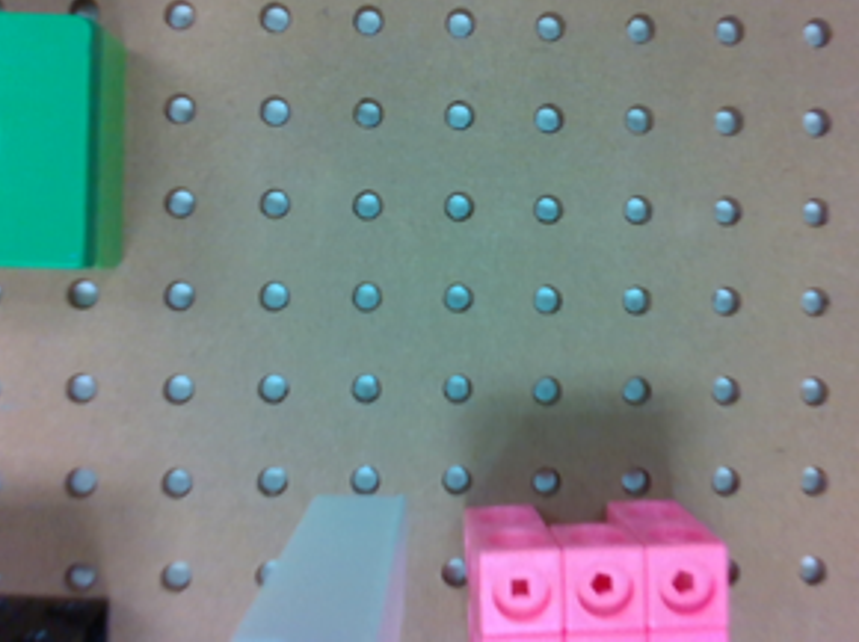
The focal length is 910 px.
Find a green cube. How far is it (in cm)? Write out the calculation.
Location: (51, 72)
Opposite edges: (48, 16), (48, 267)
Size in the image = 267 - 16 = 251 px
Actual size: about 5.9 cm
Distance = focal length * actual size / size in the image = 910 * 5.9 / 251 = 21.4 cm
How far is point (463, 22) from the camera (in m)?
0.253
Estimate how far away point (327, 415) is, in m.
0.250
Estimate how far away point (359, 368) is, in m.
0.250
